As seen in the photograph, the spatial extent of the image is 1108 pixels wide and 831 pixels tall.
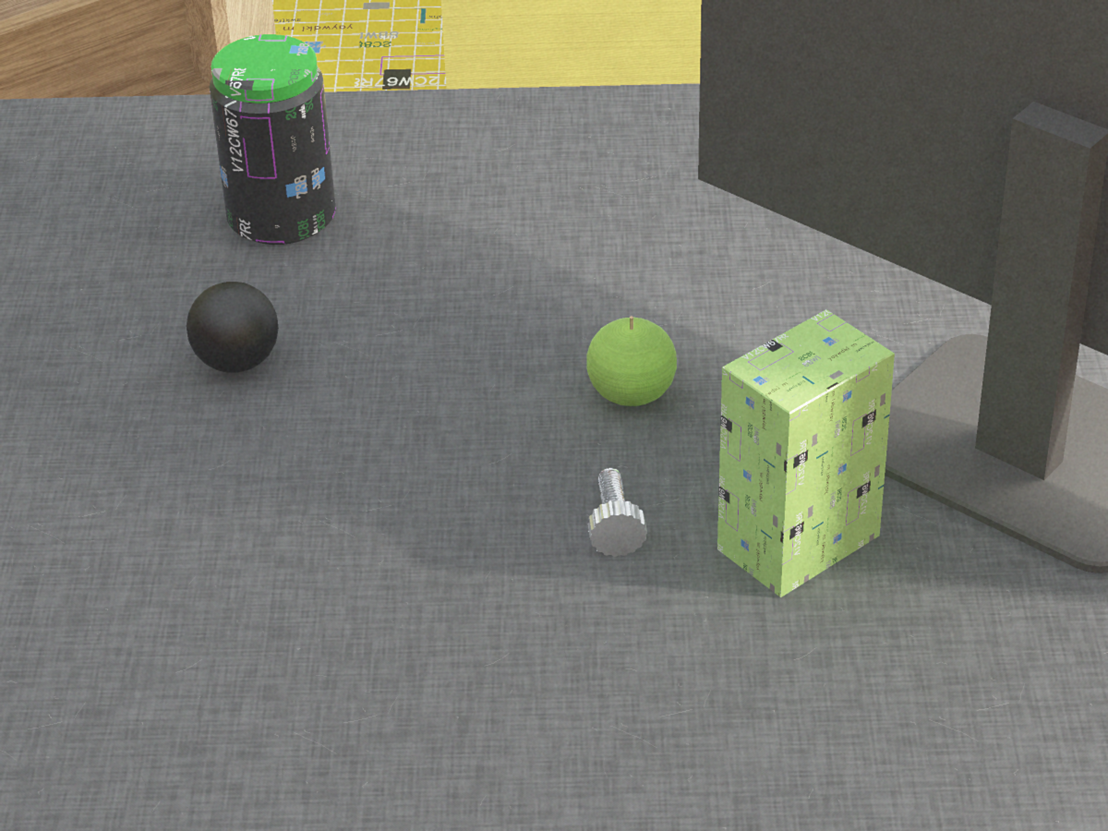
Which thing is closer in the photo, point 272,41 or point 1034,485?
point 1034,485

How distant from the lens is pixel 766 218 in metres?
1.929

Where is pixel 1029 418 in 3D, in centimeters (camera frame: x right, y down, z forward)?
(32.0, 0.2, 164.5)

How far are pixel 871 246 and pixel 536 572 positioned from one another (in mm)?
329

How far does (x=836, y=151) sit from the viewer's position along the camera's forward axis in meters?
1.671

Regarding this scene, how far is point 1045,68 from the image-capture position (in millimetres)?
1518

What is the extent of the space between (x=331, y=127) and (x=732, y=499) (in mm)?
620

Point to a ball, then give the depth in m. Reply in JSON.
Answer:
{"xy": [232, 327], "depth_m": 1.748}

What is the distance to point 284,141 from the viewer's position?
6.075ft

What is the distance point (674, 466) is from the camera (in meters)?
1.701

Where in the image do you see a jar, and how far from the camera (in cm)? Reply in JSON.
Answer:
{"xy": [272, 138], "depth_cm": 184.7}

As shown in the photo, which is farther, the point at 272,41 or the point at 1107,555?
the point at 272,41

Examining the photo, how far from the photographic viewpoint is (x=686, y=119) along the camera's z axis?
6.699 ft

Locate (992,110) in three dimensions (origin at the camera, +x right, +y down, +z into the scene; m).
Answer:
(0.281, -0.196, 1.563)

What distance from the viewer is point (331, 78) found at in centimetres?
360.1

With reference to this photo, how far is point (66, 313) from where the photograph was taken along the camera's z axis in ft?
6.083

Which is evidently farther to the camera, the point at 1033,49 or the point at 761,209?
the point at 761,209

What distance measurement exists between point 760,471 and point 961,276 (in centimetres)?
22.1

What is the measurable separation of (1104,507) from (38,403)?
0.760 m
